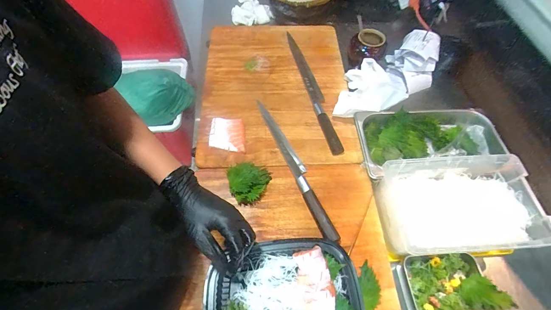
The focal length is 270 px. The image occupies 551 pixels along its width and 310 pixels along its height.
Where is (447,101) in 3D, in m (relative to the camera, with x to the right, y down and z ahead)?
(0.516, -0.161, 0.794)

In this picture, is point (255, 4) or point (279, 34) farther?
point (255, 4)

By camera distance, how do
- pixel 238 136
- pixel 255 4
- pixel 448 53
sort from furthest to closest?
pixel 255 4, pixel 448 53, pixel 238 136

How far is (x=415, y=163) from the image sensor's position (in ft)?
1.619

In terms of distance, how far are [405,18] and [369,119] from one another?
0.526 metres

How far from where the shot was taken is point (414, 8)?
85.3 centimetres

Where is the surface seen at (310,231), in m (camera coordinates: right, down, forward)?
(0.069, 0.148, 0.513)

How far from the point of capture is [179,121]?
1.216m

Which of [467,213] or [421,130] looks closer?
[467,213]

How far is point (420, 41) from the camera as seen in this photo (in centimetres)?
70.9

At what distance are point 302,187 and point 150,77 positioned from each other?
2.780ft

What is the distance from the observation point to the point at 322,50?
783mm

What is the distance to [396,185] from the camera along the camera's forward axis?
0.544 metres

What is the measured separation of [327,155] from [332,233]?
0.588ft

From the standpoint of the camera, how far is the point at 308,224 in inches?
20.41

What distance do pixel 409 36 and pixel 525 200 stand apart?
496 mm

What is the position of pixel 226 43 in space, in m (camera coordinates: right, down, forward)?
(-0.149, -0.344, 0.814)

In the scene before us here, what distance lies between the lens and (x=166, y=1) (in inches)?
45.64

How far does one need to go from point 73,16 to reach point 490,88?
3.049 ft

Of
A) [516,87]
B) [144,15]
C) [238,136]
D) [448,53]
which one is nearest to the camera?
[238,136]

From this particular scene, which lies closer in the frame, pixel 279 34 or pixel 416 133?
pixel 416 133

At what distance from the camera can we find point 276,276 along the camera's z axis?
0.467 meters

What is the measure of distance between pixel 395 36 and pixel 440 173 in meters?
0.677
